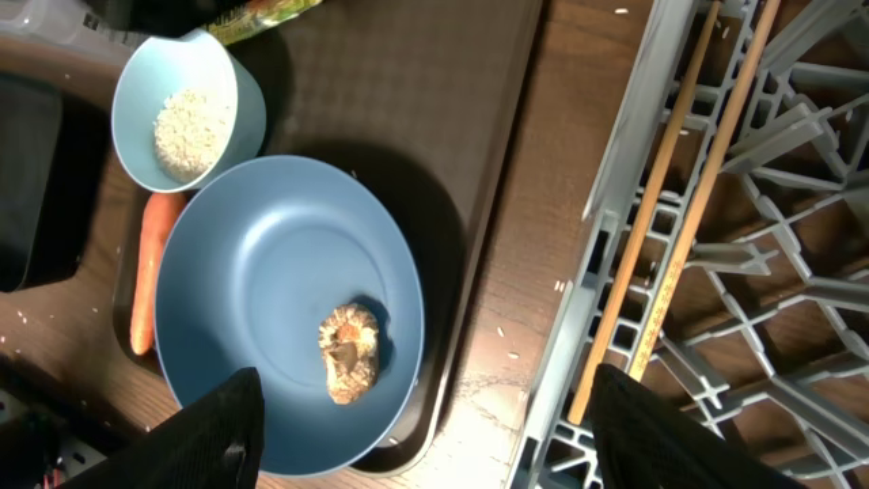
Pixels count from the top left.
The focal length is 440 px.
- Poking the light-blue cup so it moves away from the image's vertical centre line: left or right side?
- Right
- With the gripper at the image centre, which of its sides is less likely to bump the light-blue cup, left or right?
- Right
